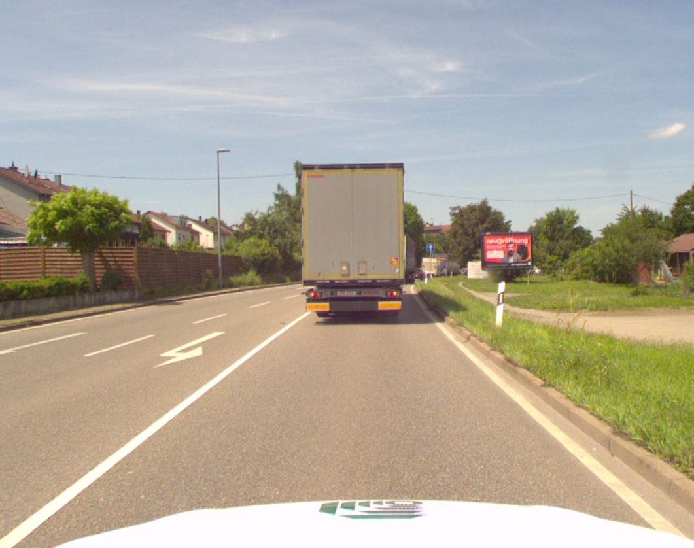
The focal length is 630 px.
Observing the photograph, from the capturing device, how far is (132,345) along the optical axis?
40.0ft

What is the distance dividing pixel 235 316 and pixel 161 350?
288 inches

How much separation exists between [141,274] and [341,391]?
2077 cm

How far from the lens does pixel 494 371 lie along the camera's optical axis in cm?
866

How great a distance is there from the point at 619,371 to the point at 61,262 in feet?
78.5

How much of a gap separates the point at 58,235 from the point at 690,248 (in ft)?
177

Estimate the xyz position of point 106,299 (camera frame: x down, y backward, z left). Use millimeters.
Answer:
(908, -23583, 8793)

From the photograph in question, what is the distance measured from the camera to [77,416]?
651 centimetres

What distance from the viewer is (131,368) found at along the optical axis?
30.8ft

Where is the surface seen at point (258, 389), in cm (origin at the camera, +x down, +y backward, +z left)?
(137, -770, 106)

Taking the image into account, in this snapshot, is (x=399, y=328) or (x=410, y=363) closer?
(x=410, y=363)

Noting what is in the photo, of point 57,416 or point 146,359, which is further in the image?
point 146,359

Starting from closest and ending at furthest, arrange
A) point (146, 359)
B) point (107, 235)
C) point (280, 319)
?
point (146, 359) < point (280, 319) < point (107, 235)

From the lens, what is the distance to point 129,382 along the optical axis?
830 cm

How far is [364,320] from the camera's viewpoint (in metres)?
16.6

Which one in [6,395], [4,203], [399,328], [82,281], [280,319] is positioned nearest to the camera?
[6,395]

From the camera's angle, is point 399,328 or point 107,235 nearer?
point 399,328

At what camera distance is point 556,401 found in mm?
6536

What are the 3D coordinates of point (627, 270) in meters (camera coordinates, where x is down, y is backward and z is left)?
(-0.25, -44.18, -19.78)

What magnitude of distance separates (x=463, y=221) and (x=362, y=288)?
5400 cm

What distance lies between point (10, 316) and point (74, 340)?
19.6 feet

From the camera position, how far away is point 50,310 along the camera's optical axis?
1992 cm

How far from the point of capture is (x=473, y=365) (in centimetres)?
929
